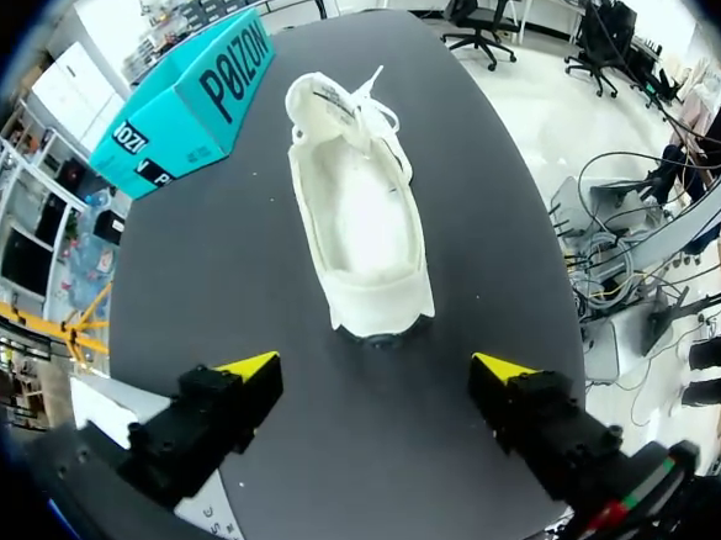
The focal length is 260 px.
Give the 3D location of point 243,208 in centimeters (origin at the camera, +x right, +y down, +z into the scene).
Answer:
(-15.0, -7.7, 30.2)

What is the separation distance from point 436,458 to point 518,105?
1.90m

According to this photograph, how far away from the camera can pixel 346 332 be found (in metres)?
0.23

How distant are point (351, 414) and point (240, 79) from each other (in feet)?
1.77

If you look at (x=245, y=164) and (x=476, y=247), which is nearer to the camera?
(x=476, y=247)

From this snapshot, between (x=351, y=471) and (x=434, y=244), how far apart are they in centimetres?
23.8

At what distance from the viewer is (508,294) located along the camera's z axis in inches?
8.64

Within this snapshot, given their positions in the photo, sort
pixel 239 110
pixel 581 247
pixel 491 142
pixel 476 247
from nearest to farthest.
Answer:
1. pixel 476 247
2. pixel 491 142
3. pixel 239 110
4. pixel 581 247

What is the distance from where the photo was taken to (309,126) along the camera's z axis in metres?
0.16

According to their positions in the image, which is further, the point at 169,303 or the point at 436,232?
the point at 169,303

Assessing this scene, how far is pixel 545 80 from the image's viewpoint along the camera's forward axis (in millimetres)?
1285

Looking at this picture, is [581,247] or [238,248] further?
[581,247]

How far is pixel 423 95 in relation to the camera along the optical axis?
0.32 metres

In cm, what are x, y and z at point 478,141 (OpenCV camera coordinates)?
(15.0, -16.5, 27.8)

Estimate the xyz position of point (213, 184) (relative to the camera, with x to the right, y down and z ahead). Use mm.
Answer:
(-221, -127, 329)

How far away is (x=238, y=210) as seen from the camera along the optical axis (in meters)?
0.30

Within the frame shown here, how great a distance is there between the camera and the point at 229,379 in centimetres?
7.1

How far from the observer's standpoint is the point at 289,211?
28.6 centimetres

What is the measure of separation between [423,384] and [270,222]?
0.24 metres

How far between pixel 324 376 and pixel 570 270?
38.55 inches

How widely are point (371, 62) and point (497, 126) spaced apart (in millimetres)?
270

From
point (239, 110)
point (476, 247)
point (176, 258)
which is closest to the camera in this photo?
point (476, 247)

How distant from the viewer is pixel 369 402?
21.3 centimetres
